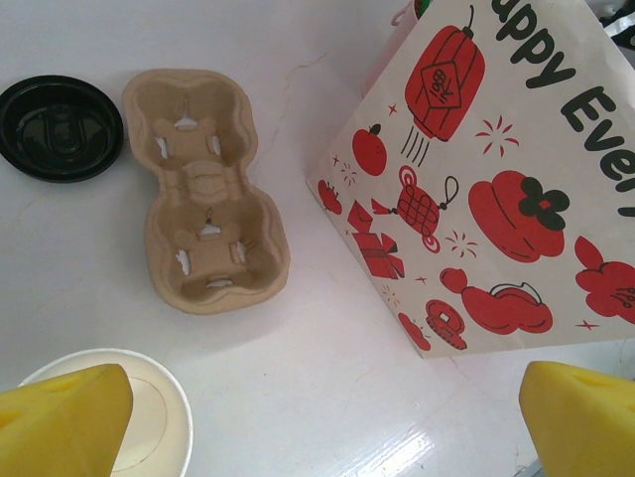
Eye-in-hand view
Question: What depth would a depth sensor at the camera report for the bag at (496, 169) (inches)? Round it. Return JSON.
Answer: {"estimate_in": 9}

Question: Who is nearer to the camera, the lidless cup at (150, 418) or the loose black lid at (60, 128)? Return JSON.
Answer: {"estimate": "lidless cup"}

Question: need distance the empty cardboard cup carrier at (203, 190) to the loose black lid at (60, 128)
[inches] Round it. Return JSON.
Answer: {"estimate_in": 5}

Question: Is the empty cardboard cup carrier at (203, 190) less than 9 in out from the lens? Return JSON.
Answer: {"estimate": false}

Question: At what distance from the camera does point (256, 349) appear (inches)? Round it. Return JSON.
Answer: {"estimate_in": 13}

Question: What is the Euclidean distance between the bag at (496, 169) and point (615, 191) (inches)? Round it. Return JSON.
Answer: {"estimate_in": 2}

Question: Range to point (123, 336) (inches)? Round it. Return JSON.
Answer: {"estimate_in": 12}

